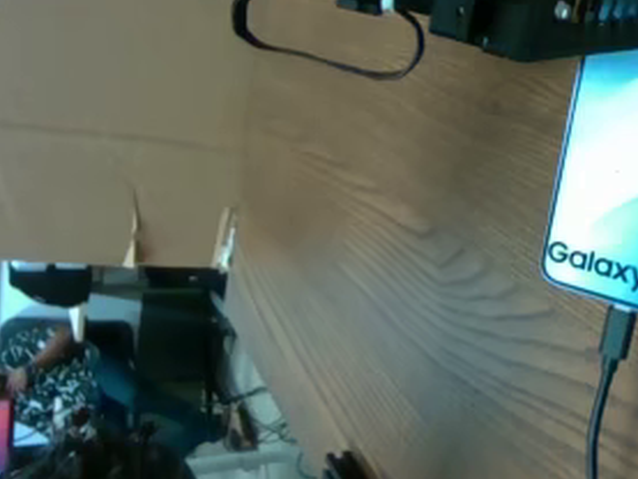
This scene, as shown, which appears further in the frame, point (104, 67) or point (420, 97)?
point (104, 67)

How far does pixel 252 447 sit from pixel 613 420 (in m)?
2.819

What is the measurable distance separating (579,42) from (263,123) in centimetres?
60.8

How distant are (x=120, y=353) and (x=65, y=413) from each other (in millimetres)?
428

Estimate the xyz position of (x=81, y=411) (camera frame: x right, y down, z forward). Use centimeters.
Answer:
(-83.8, 61.9, 298.7)

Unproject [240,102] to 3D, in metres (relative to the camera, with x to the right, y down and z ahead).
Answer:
(-0.086, -0.160, 0.894)

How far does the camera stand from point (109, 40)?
833 mm

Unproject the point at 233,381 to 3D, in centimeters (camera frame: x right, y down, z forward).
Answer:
(-33.1, 58.1, 326.9)

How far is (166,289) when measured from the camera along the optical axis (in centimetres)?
348.5

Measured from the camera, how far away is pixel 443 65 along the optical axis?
476 mm

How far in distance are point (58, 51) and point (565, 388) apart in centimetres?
65.8

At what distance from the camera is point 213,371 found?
3.371 meters

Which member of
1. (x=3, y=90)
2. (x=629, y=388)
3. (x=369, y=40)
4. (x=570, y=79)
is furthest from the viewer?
(x=3, y=90)

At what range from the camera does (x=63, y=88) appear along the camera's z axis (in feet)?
2.732

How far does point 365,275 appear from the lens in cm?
57.6

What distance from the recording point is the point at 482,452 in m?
0.420

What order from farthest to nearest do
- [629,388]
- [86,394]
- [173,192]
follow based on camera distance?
1. [86,394]
2. [173,192]
3. [629,388]

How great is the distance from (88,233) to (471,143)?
0.560 metres

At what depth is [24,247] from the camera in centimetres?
86.8

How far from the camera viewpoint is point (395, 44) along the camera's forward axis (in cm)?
54.3

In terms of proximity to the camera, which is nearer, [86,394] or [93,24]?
[93,24]

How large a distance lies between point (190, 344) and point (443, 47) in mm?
3033

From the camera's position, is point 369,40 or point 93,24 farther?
point 93,24
